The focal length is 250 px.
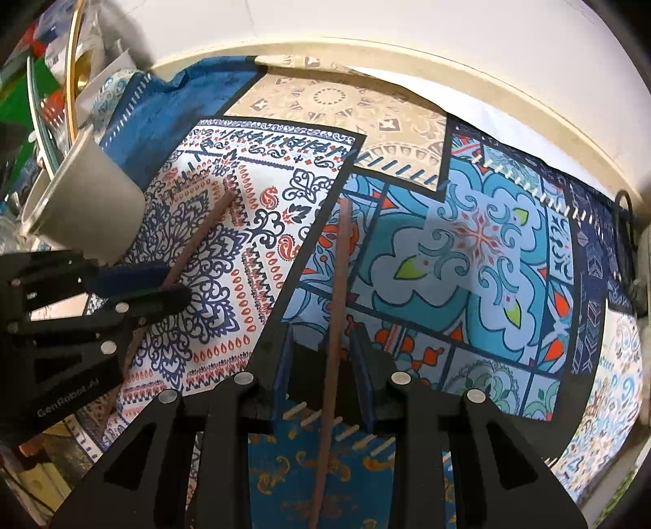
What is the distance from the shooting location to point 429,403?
0.063 meters

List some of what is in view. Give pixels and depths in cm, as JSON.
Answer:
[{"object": "patterned patchwork tablecloth", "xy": [468, 244], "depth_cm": 13.5}]

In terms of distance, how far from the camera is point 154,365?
0.132m

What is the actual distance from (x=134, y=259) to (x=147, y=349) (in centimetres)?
7.3

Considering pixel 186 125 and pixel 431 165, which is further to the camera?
pixel 186 125

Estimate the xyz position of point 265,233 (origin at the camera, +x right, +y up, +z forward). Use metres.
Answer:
(-0.033, 0.022, 0.154)

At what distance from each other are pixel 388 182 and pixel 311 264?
7.6 cm

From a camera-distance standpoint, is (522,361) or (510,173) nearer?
(522,361)

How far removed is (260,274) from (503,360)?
154 mm

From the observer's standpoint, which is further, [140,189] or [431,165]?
[140,189]

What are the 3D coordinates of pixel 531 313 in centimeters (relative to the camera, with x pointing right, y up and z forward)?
(13.7, -2.8, 11.6)

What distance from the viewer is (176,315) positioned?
0.142m

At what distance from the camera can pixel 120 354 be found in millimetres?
72

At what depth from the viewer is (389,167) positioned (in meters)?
0.160

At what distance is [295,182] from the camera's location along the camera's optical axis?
16.4cm

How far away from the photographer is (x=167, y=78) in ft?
0.850

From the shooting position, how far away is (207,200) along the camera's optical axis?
6.65 inches

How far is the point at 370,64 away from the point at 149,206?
24.4cm
